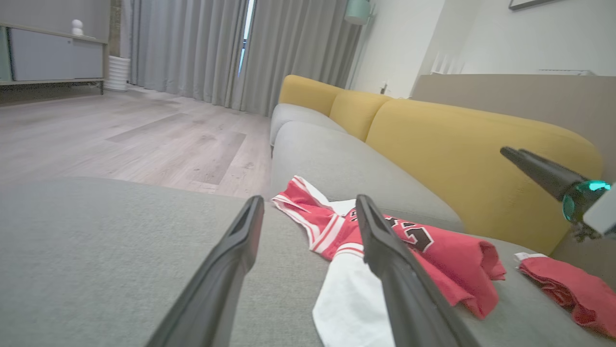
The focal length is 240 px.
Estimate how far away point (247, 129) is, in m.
2.465
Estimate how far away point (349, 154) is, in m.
0.944
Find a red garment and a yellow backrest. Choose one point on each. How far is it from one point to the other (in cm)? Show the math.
Red garment: at (458, 259), depth ≈ 27.3 cm
Yellow backrest: at (441, 140), depth ≈ 95.2 cm
Difference across the image ≈ 45.4 cm
Depth difference = 95.2 − 27.3 = 67.9 cm
Straight-line distance = √(difference across the image² + depth difference²) = √(45.4² + 67.9²) = 81.7 cm
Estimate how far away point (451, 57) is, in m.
1.701
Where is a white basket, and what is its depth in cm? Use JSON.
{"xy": [116, 85], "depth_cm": 244.4}
